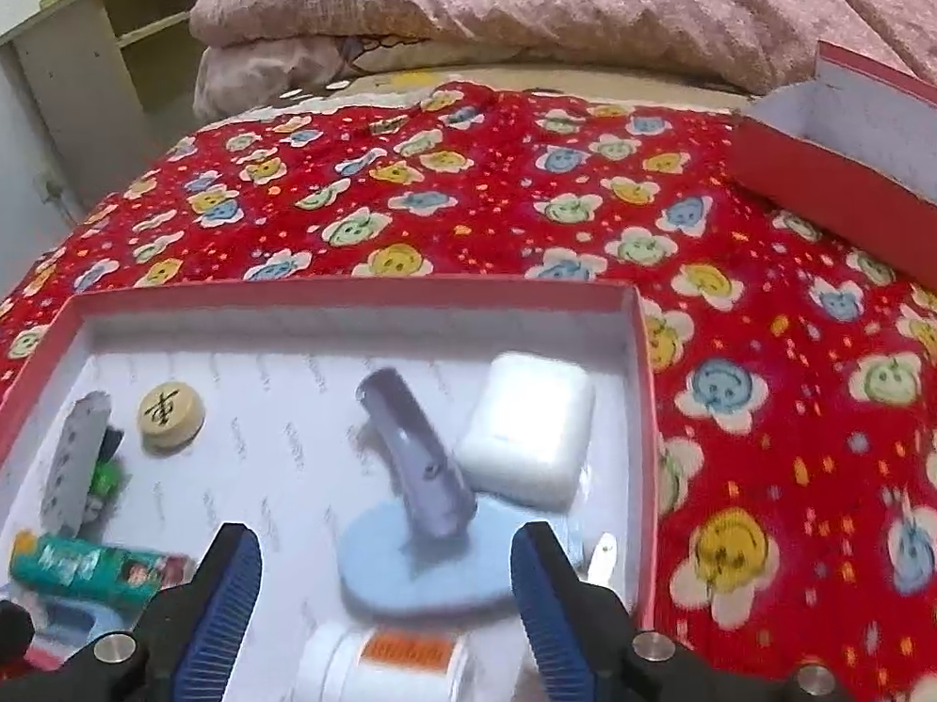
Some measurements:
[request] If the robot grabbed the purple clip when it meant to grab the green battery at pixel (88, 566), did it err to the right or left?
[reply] Right.
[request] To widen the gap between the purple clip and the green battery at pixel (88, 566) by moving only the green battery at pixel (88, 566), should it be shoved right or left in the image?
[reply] Left.
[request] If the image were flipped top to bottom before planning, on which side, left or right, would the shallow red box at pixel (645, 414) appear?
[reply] Right.
